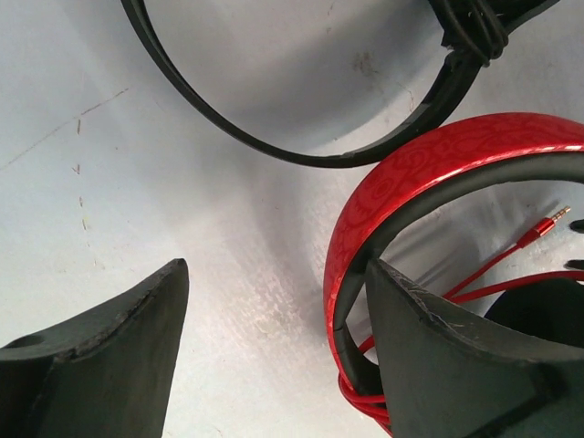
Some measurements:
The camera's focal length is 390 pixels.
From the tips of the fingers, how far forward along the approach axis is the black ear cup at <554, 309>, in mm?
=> Looks like 16 millimeters.
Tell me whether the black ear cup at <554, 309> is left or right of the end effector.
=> Easy: right.
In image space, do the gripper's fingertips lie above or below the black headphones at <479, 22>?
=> The gripper's fingertips appear below the black headphones at <479, 22> in the image.
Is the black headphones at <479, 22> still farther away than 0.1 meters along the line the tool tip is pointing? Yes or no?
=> No
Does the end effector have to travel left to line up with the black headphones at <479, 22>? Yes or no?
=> No
